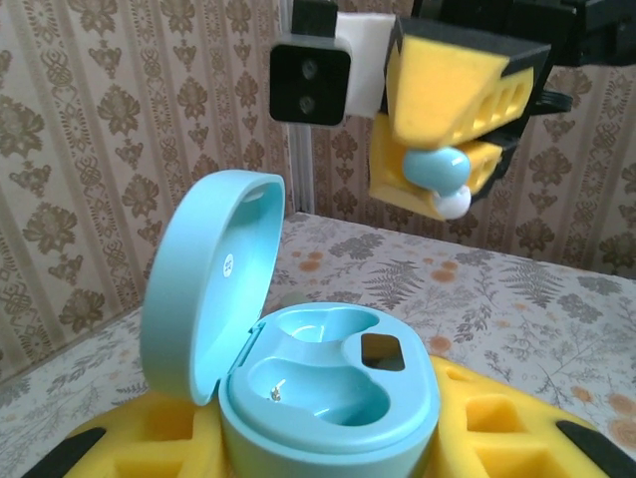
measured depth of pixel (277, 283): 67.3 cm
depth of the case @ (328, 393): 7.1 cm
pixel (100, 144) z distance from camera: 56.6 cm
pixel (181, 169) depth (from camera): 69.5 cm
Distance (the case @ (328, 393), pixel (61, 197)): 59.2 cm
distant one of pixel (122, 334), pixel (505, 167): pixel (122, 334)
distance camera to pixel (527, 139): 69.2 cm
